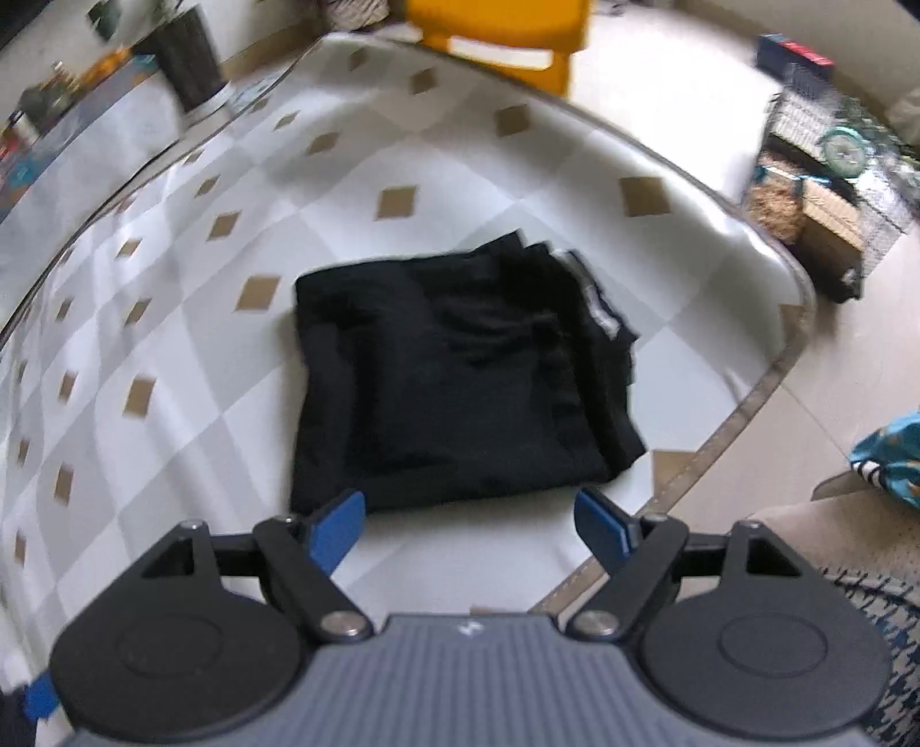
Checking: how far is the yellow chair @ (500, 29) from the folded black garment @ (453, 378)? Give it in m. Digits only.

0.505

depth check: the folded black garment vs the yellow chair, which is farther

yellow chair

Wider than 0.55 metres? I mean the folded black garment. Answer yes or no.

no

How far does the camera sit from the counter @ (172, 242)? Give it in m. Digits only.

0.502

